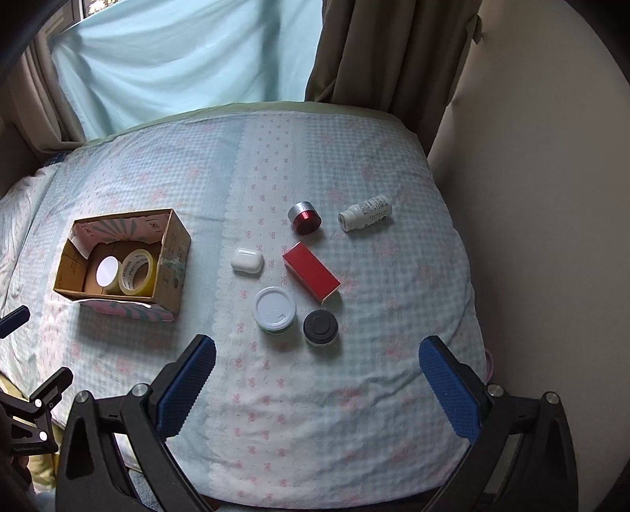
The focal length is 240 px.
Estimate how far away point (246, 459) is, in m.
0.294
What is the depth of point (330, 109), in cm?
65.8
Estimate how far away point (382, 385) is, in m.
0.357
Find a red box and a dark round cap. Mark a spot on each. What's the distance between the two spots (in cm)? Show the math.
Red box: pixel (309, 271), depth ≈ 40.3 cm
Dark round cap: pixel (320, 322), depth ≈ 36.5 cm
Offset in the image plane ≈ 8.1 cm
Depth offset = 40.3 - 36.5 = 3.8 cm
Distance = sqrt(offset in the image plane^2 + depth offset^2) = sqrt(8.1^2 + 3.8^2) = 8.9 cm
